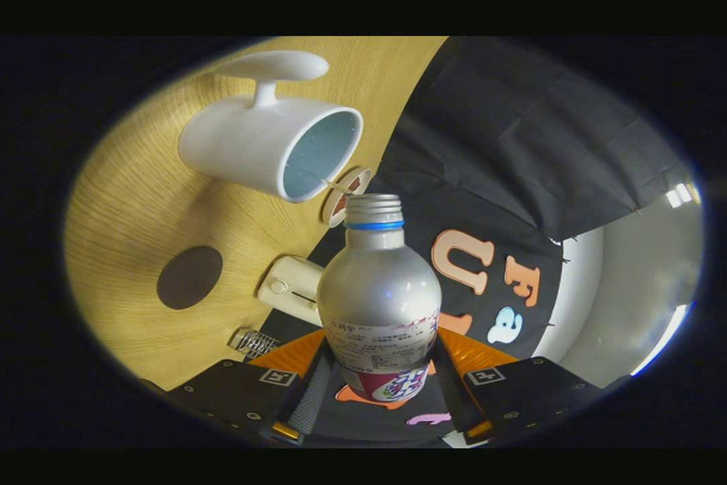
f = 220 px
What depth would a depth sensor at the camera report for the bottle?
roughly 0.093 m

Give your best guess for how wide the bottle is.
roughly 0.060 m

